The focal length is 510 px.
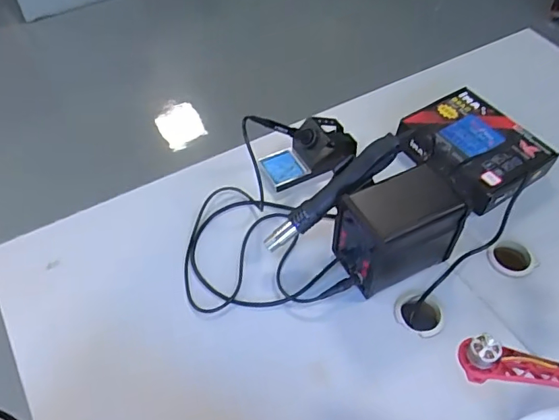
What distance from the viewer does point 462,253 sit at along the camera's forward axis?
2.511 feet

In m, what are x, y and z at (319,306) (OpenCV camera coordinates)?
(0.057, 0.135, 0.719)

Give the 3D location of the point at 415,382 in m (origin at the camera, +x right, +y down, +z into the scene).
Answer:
(0.171, 0.218, 0.648)

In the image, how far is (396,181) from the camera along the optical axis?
0.69 meters

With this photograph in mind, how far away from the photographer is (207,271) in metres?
0.76

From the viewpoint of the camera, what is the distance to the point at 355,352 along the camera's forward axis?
669 mm

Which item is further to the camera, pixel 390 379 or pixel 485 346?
pixel 390 379

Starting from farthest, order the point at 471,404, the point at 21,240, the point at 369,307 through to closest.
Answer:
the point at 21,240 → the point at 369,307 → the point at 471,404

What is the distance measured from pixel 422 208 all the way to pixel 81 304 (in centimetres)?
49.1

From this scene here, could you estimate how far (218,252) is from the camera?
78.1 cm

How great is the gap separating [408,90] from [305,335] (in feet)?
1.83

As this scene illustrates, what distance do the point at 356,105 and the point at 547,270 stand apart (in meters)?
0.45

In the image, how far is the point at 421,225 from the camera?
650mm

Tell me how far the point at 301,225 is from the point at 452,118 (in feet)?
1.13

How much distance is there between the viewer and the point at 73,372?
2.155 ft

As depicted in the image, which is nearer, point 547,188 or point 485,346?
point 485,346

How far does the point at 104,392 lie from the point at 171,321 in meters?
0.12

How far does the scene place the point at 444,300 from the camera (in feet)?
2.39

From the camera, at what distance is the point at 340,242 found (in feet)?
2.42

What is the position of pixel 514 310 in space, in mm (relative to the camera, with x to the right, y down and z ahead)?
(334, 143, 727)

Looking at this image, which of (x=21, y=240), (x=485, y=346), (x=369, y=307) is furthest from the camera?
(x=21, y=240)

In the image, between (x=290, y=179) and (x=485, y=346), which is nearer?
(x=485, y=346)

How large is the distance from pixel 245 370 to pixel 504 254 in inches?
16.57
